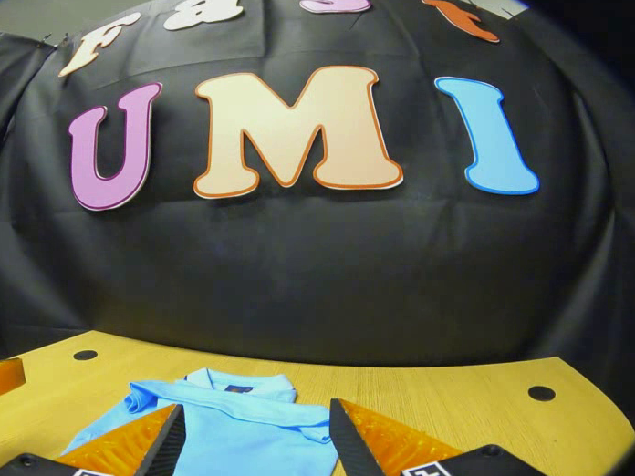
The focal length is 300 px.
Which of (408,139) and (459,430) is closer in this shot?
(459,430)

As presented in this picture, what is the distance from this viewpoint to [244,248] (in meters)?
0.485

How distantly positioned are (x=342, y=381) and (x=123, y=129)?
2.287 feet

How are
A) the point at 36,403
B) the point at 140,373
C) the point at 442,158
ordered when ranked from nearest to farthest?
the point at 36,403
the point at 140,373
the point at 442,158

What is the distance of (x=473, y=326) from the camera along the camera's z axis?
0.457 meters

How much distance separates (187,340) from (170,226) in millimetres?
263

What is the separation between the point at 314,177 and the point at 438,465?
462mm

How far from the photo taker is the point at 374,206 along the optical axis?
47.4 cm

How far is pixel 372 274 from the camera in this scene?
471 mm

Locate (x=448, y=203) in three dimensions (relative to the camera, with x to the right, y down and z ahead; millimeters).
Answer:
(225, -72, 463)

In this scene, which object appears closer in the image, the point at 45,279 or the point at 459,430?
the point at 459,430

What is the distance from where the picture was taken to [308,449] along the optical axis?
0.797ft

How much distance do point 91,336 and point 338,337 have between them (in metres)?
0.571

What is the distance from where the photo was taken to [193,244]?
489mm

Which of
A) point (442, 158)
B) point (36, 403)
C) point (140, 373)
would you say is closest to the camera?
point (36, 403)

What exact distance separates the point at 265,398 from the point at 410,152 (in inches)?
19.55

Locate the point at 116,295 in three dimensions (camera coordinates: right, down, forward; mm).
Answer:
(-422, 128, 499)

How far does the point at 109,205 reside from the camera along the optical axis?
0.478 metres

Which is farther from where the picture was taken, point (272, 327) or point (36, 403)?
point (272, 327)

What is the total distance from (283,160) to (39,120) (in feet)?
2.441

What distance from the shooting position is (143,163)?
18.57 inches

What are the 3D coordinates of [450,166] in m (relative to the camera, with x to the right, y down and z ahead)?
(0.238, -0.149, 0.468)

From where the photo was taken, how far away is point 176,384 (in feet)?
1.128
